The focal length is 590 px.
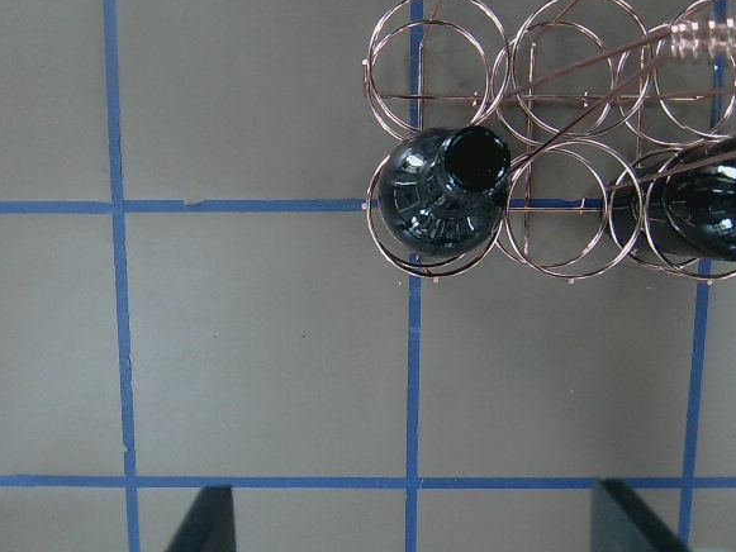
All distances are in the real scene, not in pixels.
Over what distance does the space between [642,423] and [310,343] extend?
291 mm

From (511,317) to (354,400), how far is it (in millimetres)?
150

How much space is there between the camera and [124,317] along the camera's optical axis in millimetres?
492

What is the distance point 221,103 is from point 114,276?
0.168 meters

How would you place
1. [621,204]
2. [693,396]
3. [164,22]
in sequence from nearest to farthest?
[621,204], [164,22], [693,396]

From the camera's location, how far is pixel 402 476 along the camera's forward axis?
507 mm

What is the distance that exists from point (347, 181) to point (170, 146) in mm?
146

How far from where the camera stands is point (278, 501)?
511 millimetres

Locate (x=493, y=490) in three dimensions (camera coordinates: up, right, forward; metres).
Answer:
(-0.186, 0.109, 0.508)

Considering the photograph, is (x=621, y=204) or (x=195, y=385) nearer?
(x=621, y=204)

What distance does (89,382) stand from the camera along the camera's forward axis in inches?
19.67

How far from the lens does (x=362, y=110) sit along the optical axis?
0.469 meters

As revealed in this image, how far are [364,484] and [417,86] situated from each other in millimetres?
337

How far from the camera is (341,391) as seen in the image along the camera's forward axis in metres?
0.498

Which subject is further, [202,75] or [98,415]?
[98,415]

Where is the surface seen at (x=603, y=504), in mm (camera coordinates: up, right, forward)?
(-54, 55, 137)

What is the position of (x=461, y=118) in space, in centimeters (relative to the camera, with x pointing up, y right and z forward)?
(12.7, 7.5, 47.0)

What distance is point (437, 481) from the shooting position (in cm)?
50.7

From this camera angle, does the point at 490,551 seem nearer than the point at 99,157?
No

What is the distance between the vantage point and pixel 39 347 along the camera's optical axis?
1.628 feet

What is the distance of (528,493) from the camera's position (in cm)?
50.8

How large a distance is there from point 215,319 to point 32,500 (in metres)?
0.234

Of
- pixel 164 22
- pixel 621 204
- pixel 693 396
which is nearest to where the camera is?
pixel 621 204
